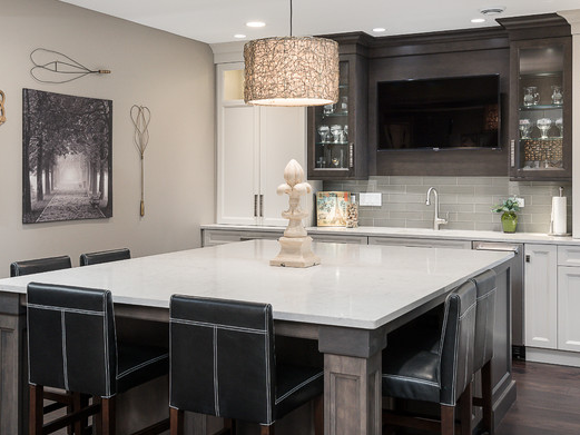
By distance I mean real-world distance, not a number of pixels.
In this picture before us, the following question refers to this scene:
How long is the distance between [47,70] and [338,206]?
107 inches

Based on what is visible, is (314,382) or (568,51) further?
(568,51)

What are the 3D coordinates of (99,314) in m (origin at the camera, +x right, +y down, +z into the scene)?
(-0.67, 0.34, 2.61)

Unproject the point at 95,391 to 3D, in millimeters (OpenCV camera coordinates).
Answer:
(-701, 625, 2657)

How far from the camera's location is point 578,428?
156 inches

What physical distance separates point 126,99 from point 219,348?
3549 millimetres

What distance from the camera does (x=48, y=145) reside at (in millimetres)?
4845

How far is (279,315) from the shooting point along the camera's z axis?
246cm

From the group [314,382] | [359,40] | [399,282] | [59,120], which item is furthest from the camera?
[359,40]

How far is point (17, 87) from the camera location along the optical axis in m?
4.64

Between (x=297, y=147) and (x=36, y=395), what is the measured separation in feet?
13.1

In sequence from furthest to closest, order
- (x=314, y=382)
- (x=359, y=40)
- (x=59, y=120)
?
(x=359, y=40), (x=59, y=120), (x=314, y=382)

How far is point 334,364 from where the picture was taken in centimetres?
243

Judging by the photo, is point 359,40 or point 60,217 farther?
point 359,40

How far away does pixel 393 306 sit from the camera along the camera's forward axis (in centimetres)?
254

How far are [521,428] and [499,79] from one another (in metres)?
3.01

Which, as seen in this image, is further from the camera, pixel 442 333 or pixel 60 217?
pixel 60 217

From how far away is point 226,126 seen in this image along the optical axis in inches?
265

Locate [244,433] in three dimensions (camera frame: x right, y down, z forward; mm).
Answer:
(-181, 854, 2946)

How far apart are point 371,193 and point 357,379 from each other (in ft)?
14.2

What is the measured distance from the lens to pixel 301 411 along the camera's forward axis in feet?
9.40

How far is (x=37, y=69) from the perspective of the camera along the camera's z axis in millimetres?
4770

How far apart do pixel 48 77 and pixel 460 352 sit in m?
3.42
